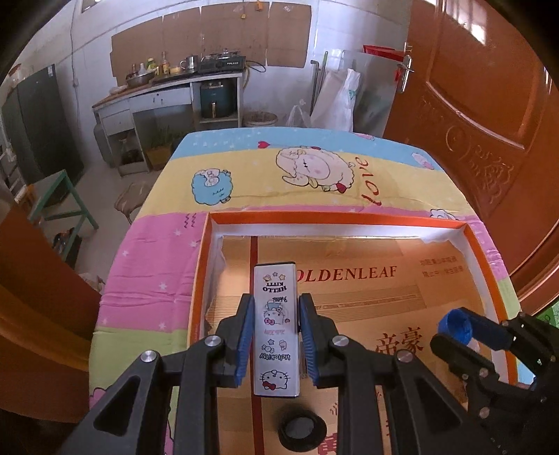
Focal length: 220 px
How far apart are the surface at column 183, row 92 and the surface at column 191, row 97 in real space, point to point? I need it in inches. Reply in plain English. Straight-line distance, the surface at column 183, row 92 to the surface at column 191, row 97: 2.9 inches.
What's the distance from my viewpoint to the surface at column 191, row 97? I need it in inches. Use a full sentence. The depth of the surface at column 191, row 97 is 44.0 inches.
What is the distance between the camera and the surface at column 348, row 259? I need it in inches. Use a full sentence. Along the camera's viewing axis, the surface at column 348, row 259 is 7.3 inches out.
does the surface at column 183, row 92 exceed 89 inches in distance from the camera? no
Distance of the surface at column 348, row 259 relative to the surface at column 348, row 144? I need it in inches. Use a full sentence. The distance of the surface at column 348, row 144 from the surface at column 348, row 259 is about 10.2 inches.
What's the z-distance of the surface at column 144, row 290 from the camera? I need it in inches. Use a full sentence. In this image, the depth of the surface at column 144, row 290 is roughly 6.2 inches.
